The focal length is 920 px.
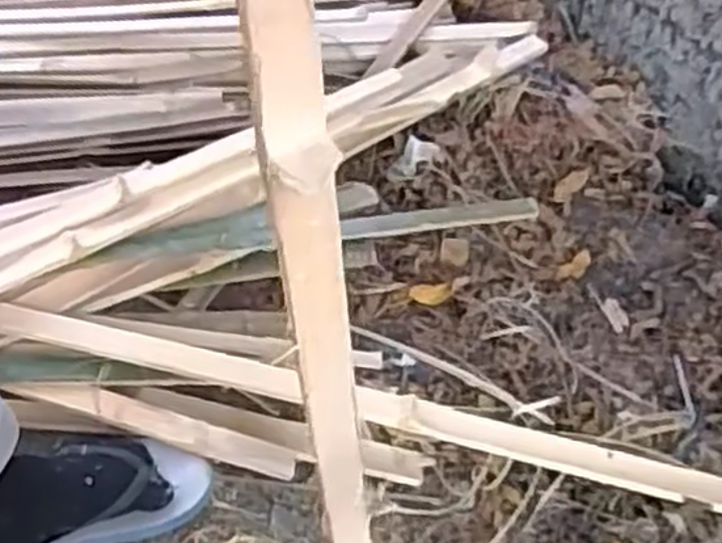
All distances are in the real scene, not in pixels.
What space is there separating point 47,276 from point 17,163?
25.5 cm

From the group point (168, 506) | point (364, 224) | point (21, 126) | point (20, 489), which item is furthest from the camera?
point (21, 126)

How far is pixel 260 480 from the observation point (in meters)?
0.873

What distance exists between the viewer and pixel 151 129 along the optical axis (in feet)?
3.534

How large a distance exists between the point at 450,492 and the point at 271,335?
0.223 metres

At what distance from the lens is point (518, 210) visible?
98.9cm

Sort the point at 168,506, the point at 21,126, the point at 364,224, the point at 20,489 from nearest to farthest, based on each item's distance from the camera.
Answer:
the point at 20,489, the point at 168,506, the point at 364,224, the point at 21,126

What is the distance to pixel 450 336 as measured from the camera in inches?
38.03

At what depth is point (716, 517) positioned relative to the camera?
2.773 ft

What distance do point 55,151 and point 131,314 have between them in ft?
0.854

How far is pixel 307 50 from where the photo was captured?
0.369 metres

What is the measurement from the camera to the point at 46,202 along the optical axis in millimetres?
908

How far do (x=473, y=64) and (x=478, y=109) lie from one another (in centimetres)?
8.2

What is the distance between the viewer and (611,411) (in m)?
0.916

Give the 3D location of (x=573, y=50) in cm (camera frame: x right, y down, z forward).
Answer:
(26.3, -28.1, 122.9)

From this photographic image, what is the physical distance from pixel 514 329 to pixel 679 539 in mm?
233

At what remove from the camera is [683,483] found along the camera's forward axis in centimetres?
85.7

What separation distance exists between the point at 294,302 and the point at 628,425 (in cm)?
52.2

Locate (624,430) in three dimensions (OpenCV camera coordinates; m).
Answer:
(0.233, 0.144, 0.899)

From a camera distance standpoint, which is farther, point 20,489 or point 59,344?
point 59,344

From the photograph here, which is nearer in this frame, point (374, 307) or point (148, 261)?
point (148, 261)

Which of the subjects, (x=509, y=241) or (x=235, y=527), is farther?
(x=509, y=241)

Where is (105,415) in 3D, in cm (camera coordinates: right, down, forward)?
(-23.9, 13.5, 84.1)
